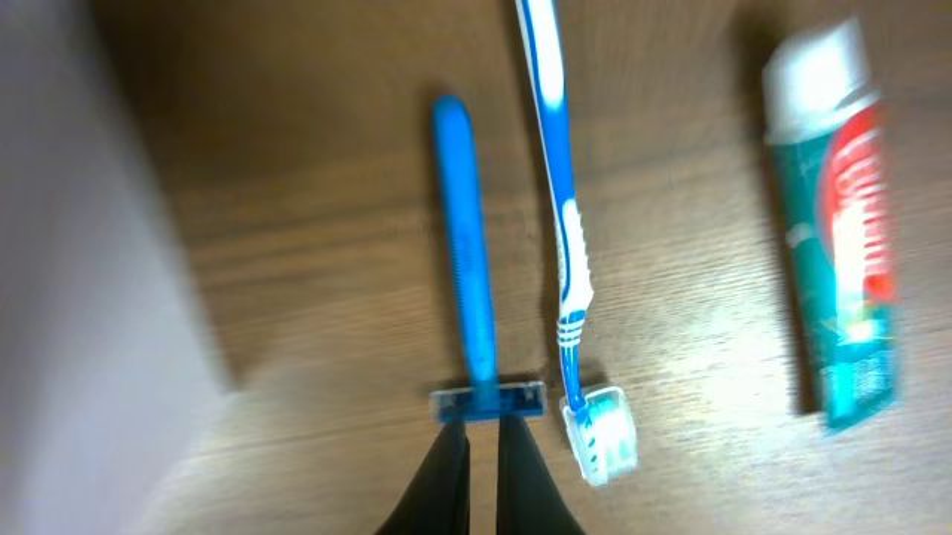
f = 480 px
The toothpaste tube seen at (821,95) lies ahead of the gripper tips, along the gripper axis, by 0.070m.
For a straight-on approach to the toothpaste tube, shift the end effector 0.097m right and 0.059m up.
